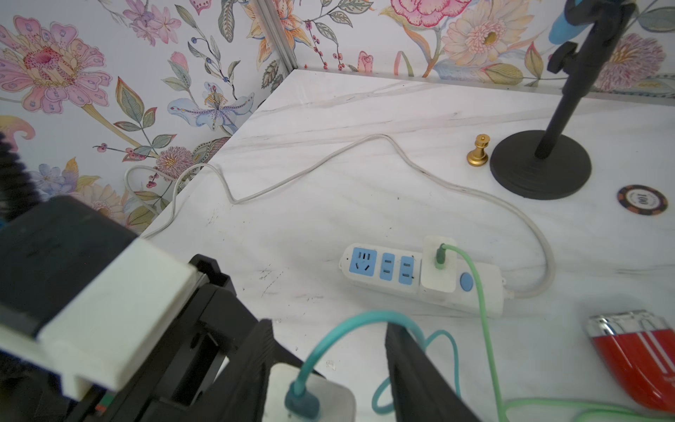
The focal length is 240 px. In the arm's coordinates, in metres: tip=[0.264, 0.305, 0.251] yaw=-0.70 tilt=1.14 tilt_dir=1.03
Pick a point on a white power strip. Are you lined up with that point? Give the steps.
White power strip: at (402, 273)
Spot straight below the gripper: (393, 375)
Gap right in the image ≈ 0.028 m
Gap up in the image ≈ 0.098 m
Image right, in the arm's axes = (cos(yaw), sin(yaw)) = (cos(-0.70), sin(-0.70)) = (0.765, -0.644)
Image up, in the arm's axes = (-sin(yaw), cos(yaw)) = (0.644, 0.765)
Move = gap right × image right + gap up × image up = 0.028 × (0.765, -0.644) + 0.098 × (0.644, 0.765) = (0.085, 0.057) m
Goal = tip + move = (0.264, 0.305) + (0.085, 0.057) = (0.349, 0.362) m
Length of the move = √(0.085² + 0.057²) = 0.102 m
Lined up (within 0.02 m)? 0.102 ≥ 0.02, so no
